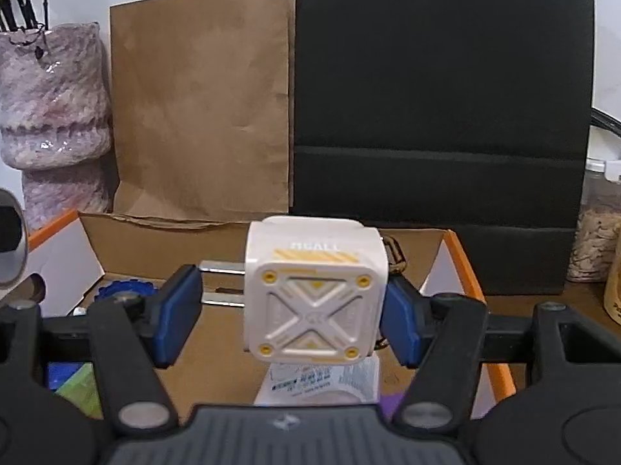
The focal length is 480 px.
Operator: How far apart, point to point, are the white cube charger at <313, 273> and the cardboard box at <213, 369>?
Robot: around 22.9 centimeters
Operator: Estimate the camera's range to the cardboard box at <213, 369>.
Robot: around 31.4 centimeters
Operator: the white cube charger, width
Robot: around 3.8 centimeters
